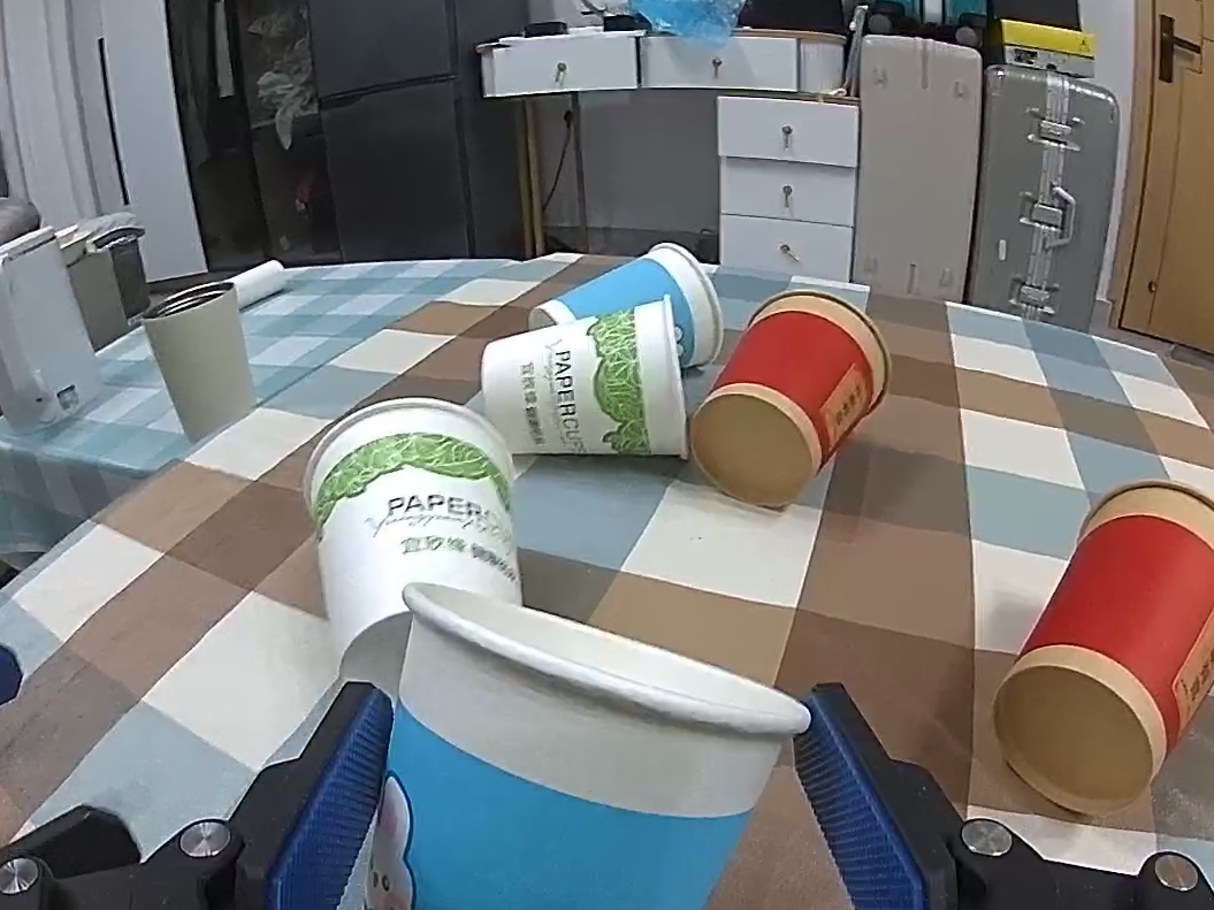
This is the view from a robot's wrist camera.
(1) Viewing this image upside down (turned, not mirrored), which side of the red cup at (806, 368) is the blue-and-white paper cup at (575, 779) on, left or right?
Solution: right
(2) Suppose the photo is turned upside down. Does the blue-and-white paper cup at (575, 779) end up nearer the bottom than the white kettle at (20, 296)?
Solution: no
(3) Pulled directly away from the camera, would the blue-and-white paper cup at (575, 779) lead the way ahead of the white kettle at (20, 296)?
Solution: no
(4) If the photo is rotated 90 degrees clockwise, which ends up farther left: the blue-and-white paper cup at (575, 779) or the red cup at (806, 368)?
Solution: the blue-and-white paper cup
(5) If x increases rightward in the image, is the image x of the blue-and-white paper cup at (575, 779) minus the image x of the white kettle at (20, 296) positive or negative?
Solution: positive
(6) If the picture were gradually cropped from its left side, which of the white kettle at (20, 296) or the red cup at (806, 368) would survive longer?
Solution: the red cup
